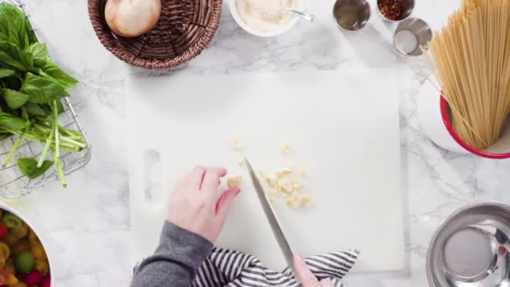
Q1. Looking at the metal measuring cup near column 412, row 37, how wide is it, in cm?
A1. 5.6

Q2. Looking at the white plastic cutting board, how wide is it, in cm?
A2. 27.8

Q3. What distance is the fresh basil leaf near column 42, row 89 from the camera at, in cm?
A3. 93.0

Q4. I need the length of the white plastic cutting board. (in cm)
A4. 40.5

